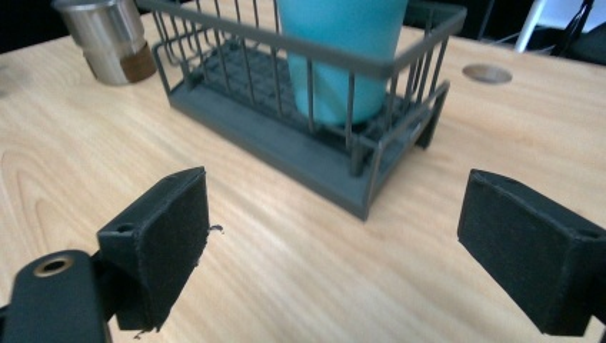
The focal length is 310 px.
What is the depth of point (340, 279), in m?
0.168
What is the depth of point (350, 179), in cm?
20.4
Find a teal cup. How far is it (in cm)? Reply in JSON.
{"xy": [343, 23], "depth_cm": 15.0}
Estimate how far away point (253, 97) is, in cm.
25.0
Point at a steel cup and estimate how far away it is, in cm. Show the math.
Position in the image: (107, 39)
Opposite edges: (82, 50), (139, 17)
Size in pixels = √((139 − 82)² + (50 − 17)²) = 66 px
Physical size ≈ 6.9 cm
Depth = focal length × physical size / size in pixels = 310 × 6.9 / 66 = 32.4 cm
